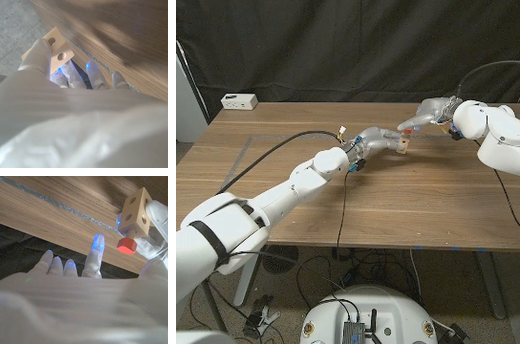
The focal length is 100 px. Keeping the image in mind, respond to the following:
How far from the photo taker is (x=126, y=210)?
0.521 feet

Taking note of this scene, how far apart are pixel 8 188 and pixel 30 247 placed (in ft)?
0.805

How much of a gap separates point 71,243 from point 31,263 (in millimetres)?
209

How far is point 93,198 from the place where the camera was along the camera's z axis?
265 mm

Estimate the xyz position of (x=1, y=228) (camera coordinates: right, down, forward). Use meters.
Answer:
(-0.363, -0.125, 0.444)

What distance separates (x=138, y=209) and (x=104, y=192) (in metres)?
0.131

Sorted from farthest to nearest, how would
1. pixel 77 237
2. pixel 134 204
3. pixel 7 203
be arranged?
1. pixel 77 237
2. pixel 7 203
3. pixel 134 204

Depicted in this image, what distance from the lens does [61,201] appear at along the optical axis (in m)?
0.288

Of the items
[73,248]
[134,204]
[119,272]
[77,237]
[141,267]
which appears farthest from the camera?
[119,272]

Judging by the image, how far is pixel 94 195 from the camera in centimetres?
25.9

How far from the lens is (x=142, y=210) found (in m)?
0.151

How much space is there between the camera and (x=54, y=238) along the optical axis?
48.1cm

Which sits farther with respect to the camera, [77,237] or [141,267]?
[141,267]

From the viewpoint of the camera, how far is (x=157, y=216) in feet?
0.502

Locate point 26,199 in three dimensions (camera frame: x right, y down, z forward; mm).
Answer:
(-168, -162, 300)

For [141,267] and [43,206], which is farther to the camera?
[141,267]

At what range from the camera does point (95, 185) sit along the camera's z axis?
236mm

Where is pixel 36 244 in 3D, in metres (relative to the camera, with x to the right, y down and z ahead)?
(-0.232, -0.069, 0.496)

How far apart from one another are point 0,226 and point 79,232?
0.351 meters

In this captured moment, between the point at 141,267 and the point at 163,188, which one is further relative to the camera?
the point at 141,267

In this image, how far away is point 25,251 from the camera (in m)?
0.474

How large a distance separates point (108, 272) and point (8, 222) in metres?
0.566

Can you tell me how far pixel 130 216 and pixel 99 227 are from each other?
0.209 meters
